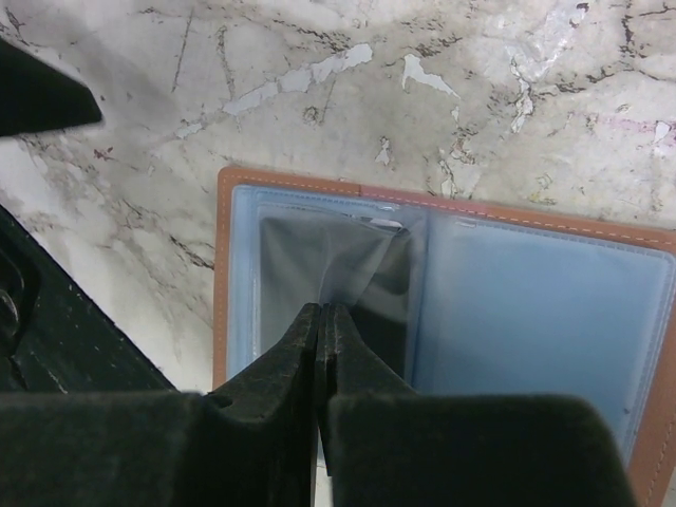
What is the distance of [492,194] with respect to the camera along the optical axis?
0.434 ft

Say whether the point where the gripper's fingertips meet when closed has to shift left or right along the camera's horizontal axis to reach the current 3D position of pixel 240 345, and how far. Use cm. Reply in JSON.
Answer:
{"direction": "left", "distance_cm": 3.6}

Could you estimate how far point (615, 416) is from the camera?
121 mm

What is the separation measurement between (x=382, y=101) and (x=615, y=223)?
0.07 meters

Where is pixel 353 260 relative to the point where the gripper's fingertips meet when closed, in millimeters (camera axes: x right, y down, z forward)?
(9, -17, 4)

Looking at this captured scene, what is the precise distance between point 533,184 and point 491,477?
0.367 ft

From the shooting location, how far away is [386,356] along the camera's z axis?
0.15 m

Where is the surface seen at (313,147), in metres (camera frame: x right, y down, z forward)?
(-0.008, -0.037, 0.159)

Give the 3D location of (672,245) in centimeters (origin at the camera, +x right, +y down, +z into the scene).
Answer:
(8.4, -0.2, 11.2)

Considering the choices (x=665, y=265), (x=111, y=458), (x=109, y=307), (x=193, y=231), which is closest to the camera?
(x=111, y=458)

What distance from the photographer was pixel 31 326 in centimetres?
27.7

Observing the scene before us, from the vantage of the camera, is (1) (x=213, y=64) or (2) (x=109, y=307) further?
(2) (x=109, y=307)

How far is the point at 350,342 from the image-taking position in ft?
0.35

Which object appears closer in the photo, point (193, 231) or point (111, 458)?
point (111, 458)

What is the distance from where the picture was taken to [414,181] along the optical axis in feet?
0.47

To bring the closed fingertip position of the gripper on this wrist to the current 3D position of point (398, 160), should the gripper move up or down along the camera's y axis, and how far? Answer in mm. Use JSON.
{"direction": "up", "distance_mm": 49}

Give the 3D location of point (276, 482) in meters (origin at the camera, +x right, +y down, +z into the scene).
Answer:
(-0.008, 0.028, 0.057)

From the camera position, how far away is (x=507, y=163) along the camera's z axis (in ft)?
0.42

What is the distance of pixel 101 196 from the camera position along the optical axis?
0.22 m

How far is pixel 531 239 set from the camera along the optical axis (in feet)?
0.42

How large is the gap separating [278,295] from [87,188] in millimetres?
124

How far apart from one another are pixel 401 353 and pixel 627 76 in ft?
0.33

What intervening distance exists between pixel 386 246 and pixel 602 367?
70 millimetres

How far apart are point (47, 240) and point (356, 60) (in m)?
0.20

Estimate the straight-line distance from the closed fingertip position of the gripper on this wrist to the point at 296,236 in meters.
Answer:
0.03

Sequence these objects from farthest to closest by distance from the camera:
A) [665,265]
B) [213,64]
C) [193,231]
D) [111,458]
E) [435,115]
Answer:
1. [193,231]
2. [213,64]
3. [435,115]
4. [665,265]
5. [111,458]

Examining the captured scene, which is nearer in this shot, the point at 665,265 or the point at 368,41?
the point at 665,265
